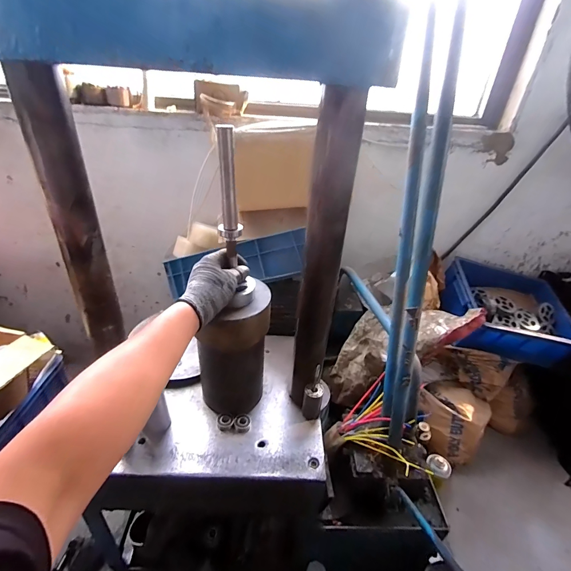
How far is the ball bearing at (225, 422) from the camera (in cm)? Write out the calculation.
Edge pixels: (224, 414), (224, 431)
True size ≈ 3.5 cm
Apparent size = 431 - 414 = 17 px
Focal length ≈ 330 px
Distance = focal length * true size / apparent size = 330 * 3.5 / 17 = 67.9 cm
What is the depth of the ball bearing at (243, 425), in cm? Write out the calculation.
Edge pixels: (241, 415), (241, 433)
True size ≈ 3.7 cm
Apparent size = 433 - 415 = 18 px
Distance = focal length * true size / apparent size = 330 * 3.7 / 18 = 67.8 cm
